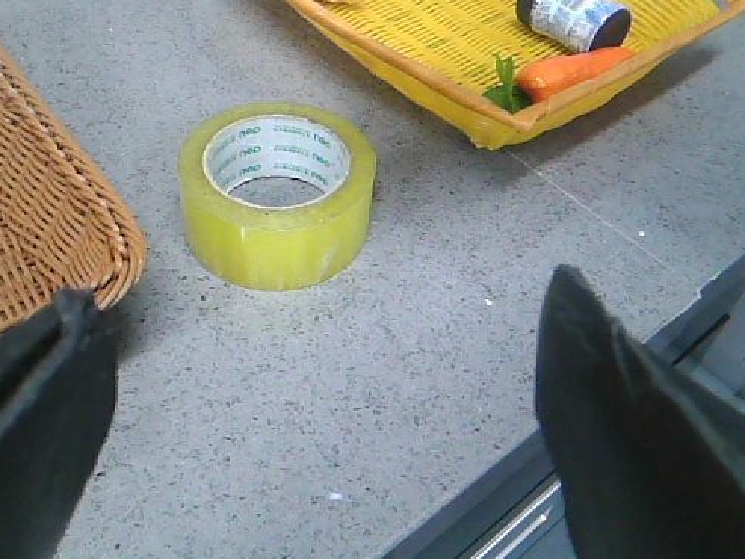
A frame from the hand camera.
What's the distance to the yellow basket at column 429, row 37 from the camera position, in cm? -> approx. 60.0 cm
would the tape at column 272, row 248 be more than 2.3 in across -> yep
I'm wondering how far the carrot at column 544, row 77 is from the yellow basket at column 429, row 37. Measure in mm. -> approx. 131 mm
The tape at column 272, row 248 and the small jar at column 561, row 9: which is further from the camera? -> the small jar
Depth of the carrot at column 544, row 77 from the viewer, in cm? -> approx. 49.6 cm
